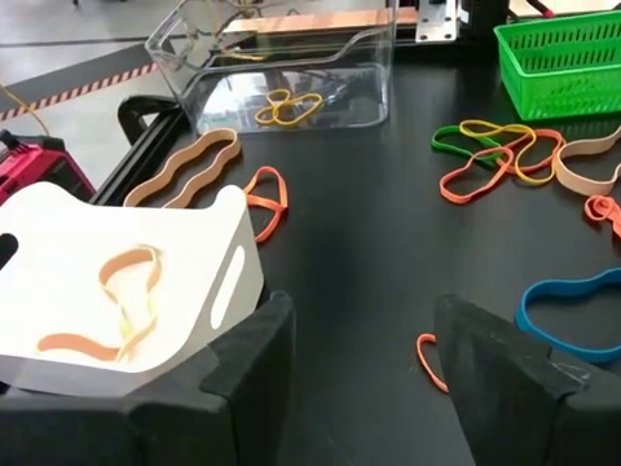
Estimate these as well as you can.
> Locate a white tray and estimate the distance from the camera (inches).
(x=105, y=304), 13.2 inches
